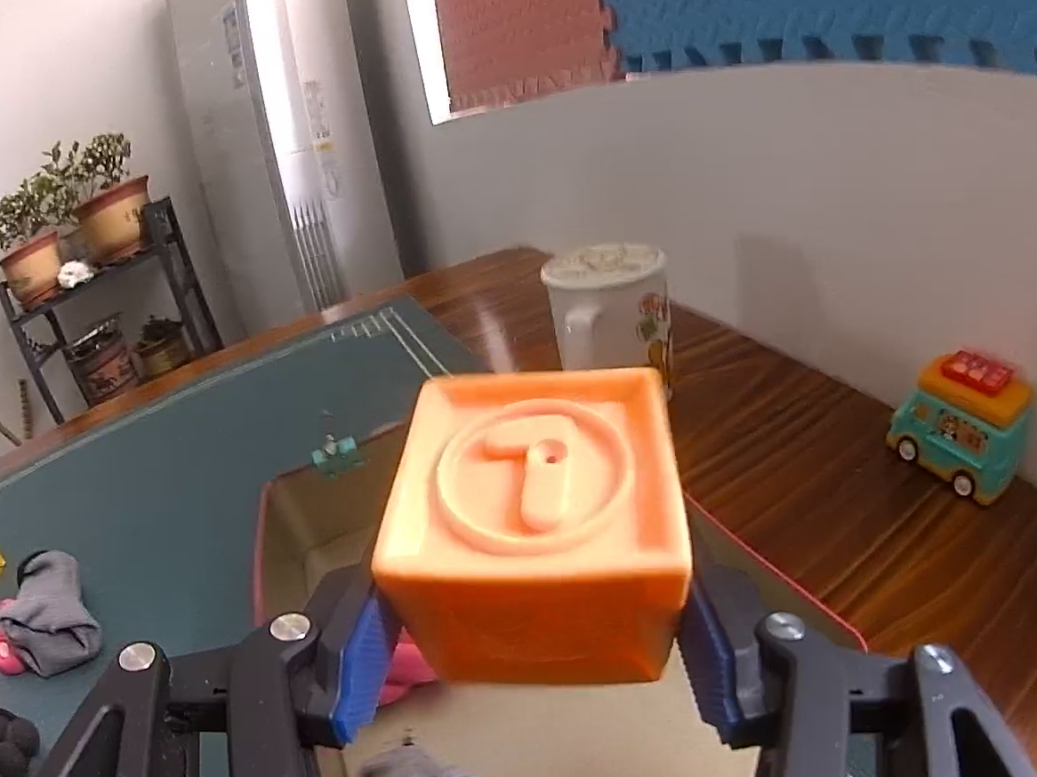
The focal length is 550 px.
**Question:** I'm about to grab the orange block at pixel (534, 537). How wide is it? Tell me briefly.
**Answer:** Around 5.3 cm across.

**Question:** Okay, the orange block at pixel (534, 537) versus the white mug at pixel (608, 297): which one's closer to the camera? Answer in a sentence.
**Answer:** The orange block is nearer.

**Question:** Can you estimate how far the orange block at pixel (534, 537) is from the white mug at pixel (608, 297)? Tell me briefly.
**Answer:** Estimated: 25.1 cm.

